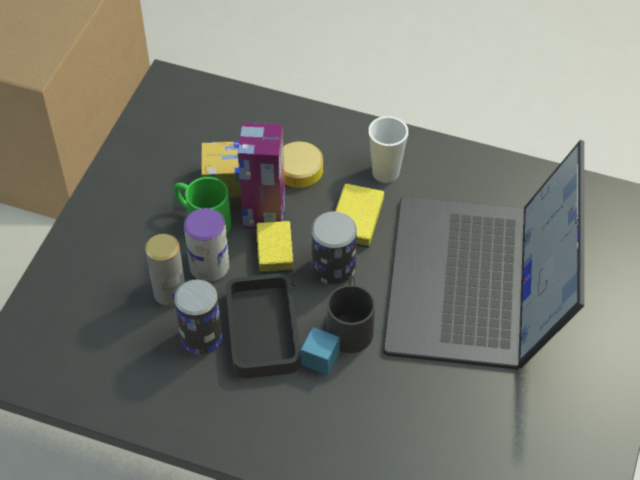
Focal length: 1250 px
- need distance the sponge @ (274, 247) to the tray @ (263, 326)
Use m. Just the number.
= 0.14
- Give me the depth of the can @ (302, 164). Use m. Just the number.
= 2.20
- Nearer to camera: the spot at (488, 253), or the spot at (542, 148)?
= spot at (488, 253)
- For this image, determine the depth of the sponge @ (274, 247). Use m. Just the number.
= 2.10
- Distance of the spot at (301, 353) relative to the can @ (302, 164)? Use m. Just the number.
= 0.39
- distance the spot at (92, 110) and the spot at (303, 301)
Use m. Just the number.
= 1.35
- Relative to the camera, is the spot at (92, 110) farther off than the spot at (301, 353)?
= Yes.
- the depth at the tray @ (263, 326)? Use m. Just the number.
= 2.04
